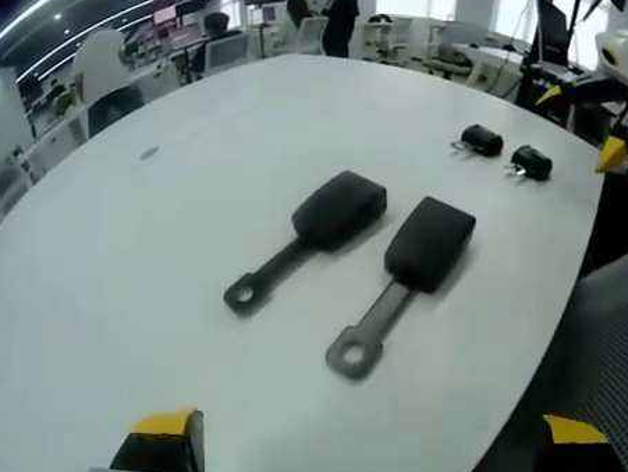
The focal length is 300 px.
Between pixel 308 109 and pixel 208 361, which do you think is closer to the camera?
pixel 208 361

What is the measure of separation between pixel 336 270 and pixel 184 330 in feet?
0.395

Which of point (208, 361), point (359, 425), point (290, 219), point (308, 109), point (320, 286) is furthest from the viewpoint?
point (308, 109)

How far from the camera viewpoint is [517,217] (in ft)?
0.814

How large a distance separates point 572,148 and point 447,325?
1.722ft

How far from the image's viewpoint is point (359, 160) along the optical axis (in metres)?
0.324

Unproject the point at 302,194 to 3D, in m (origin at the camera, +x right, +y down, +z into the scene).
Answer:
(-0.011, -0.041, 0.286)

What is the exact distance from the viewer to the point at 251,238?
0.815ft

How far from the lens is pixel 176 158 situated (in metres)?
0.380

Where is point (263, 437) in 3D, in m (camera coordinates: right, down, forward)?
(-0.033, 0.109, 0.135)

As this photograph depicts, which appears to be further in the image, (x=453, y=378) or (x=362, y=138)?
(x=362, y=138)

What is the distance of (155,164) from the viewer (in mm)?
378

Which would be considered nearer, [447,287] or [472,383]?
[472,383]

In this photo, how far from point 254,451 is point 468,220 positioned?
225mm

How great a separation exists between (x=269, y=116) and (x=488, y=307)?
412 millimetres

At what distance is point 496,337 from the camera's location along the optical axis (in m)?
0.163

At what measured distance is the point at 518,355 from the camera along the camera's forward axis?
0.493ft

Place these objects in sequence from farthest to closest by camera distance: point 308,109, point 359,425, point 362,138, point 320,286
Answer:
1. point 308,109
2. point 362,138
3. point 320,286
4. point 359,425

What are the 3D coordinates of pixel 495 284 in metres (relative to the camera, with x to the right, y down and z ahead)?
(0.138, 0.035, 0.194)

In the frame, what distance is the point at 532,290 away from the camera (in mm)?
186

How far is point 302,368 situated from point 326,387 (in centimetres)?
1.9

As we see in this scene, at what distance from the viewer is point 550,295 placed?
0.179 metres

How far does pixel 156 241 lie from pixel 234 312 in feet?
0.408
